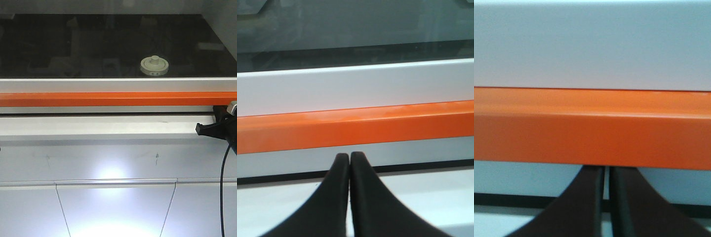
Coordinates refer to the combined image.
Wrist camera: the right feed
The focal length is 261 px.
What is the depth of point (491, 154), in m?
0.097
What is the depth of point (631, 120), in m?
0.088
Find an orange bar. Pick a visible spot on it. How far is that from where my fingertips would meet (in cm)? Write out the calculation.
Where the fingertips would meet: pixel (609, 166), depth: about 12.0 cm
Orange bar: pixel (607, 136), depth: about 9.0 cm
Forward = object depth - fingertip depth = 9.0 - 12.0 = -3.0 cm
Right of the fingertips: about -0.1 cm
Down from the fingertips: about -1.8 cm
Total distance = sqrt(forward^2 + right^2 + down^2) = sqrt((-3.0)^2 + (-0.1)^2 + (-1.8)^2) = 3.5 cm
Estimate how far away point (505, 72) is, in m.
0.109
